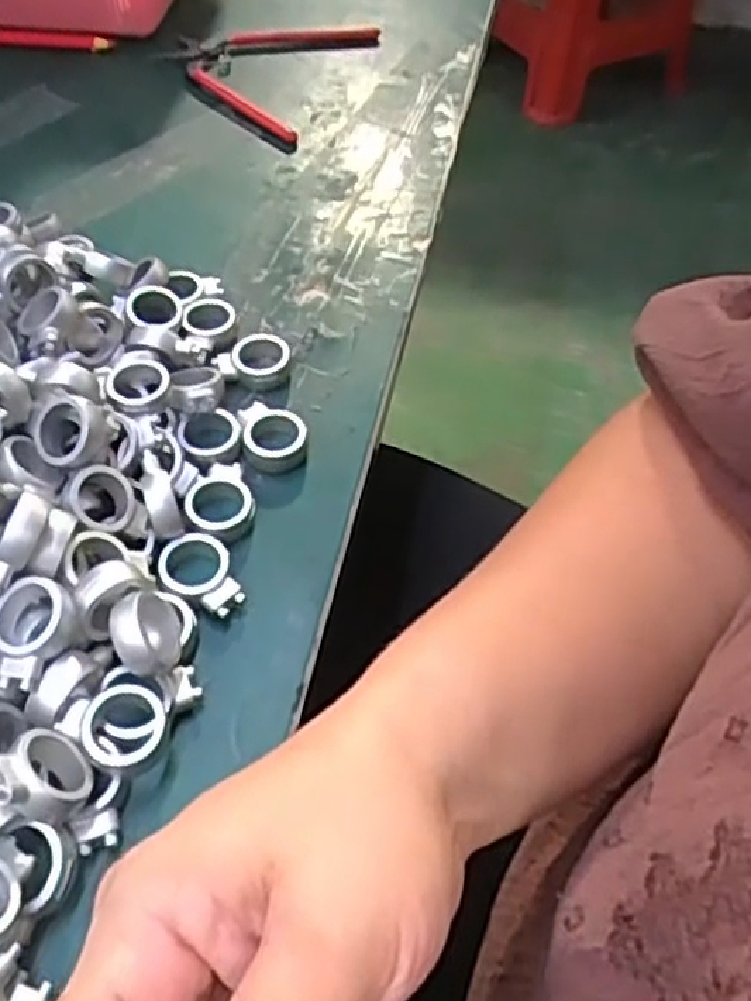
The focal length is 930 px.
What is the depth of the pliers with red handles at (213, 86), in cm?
60.1
